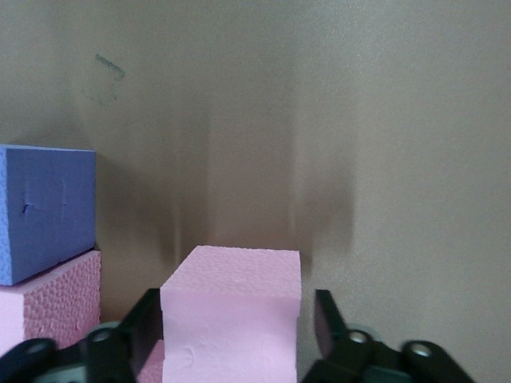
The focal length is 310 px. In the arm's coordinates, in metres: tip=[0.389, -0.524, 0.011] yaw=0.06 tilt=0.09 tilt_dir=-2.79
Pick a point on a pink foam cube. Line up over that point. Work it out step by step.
Pink foam cube: at (231, 299)
Where the gripper would land: (238, 311)
Error right in the picture ≈ 0.003 m
Error up in the picture ≈ 0.025 m
Picture right, in the arm's axes = (cos(yaw), sin(yaw)) = (cos(0.06), sin(0.06)) = (0.998, 0.060)
Picture up, in the arm's axes = (-sin(yaw), cos(yaw)) = (-0.060, 0.998)
Move = error right · picture right + error up · picture up = 0.003 · (0.998, 0.060) + 0.025 · (-0.060, 0.998) = (0.001, 0.025) m
New position = tip + move = (0.389, -0.524) + (0.001, 0.025) = (0.390, -0.499) m
Distance to move = √(0.001² + 0.025²) = 0.025 m
Lined up to begin with (within 0.02 m)? 0.025 ≥ 0.02, so no
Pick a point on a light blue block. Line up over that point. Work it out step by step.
Light blue block: at (46, 183)
Where the gripper would land: (238, 311)
Error right in the picture ≈ -0.090 m
Error up in the picture ≈ 0.071 m
Picture right, in the arm's axes = (cos(yaw), sin(yaw)) = (cos(0.06), sin(0.06)) = (0.998, 0.060)
Picture up, in the arm's axes = (-sin(yaw), cos(yaw)) = (-0.060, 0.998)
Move = error right · picture right + error up · picture up = -0.090 · (0.998, 0.060) + 0.071 · (-0.060, 0.998) = (-0.094, 0.065) m
New position = tip + move = (0.389, -0.524) + (-0.094, 0.065) = (0.295, -0.459) m
Distance to move = √((-0.094)² + 0.065²) = 0.114 m
Lined up to begin with (within 0.02 m)? 0.114 ≥ 0.02, so no
